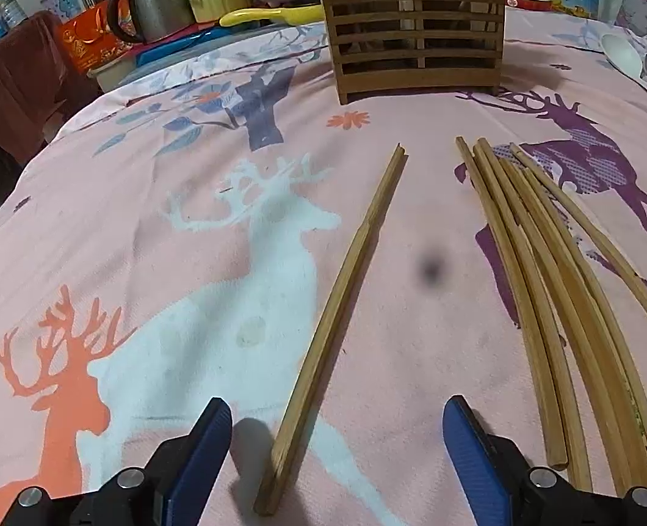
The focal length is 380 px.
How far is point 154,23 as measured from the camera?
0.747m

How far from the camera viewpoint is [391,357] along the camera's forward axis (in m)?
0.131

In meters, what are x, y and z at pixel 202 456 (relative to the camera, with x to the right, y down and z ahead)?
(-0.031, 0.048, 0.082)

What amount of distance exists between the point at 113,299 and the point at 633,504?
215 millimetres

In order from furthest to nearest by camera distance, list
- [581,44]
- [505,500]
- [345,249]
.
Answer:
[581,44] → [345,249] → [505,500]

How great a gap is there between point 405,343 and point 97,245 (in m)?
0.189

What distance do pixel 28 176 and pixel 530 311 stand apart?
509 millimetres

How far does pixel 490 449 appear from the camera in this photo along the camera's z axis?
0.075 metres

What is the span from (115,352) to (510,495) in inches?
6.29

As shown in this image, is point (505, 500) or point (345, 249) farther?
point (345, 249)

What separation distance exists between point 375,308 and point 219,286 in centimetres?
7.0

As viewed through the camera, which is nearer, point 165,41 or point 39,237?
point 39,237

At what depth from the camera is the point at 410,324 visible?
13.9cm

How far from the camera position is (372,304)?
0.147 m

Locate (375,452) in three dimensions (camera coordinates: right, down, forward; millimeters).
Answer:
(16, 60, 108)

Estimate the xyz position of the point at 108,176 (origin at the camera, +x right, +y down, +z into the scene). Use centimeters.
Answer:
(-17.3, -7.4, 26.3)

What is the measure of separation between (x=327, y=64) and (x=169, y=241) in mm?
252

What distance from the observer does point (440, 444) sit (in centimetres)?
10.6

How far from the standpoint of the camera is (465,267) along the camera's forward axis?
0.154 meters

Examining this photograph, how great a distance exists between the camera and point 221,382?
0.435 feet

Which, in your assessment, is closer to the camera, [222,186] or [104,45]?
[222,186]

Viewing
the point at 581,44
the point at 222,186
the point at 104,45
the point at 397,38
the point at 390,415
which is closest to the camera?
the point at 390,415

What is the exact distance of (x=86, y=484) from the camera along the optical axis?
10.6 centimetres
